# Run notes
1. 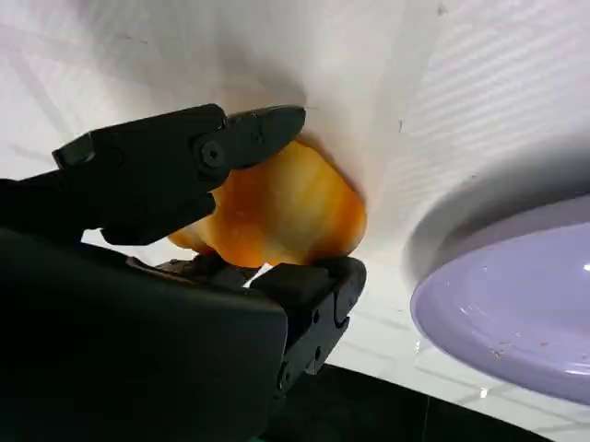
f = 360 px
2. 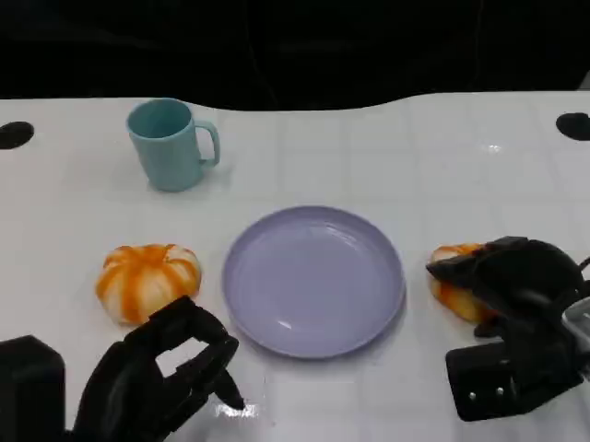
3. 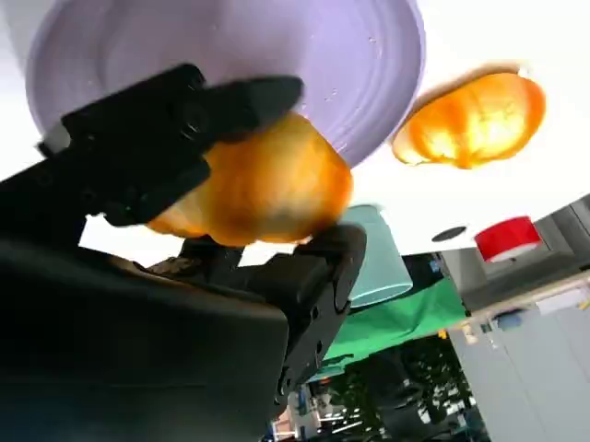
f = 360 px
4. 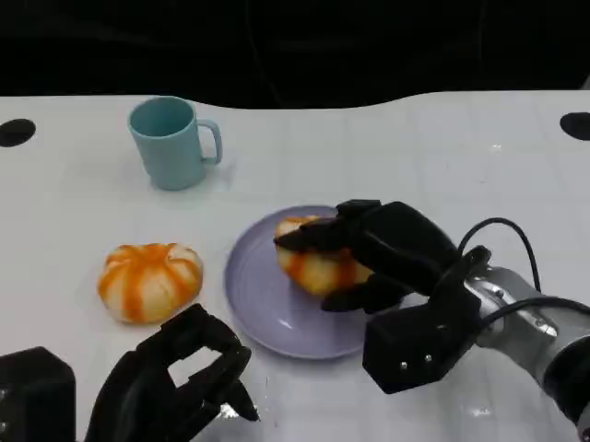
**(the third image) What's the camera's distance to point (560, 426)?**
78.7 inches

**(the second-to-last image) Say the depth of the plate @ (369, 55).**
7.8 inches

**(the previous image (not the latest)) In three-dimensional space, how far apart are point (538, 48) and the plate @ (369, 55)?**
5.1 inches

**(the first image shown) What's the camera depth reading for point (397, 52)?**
4.4 inches

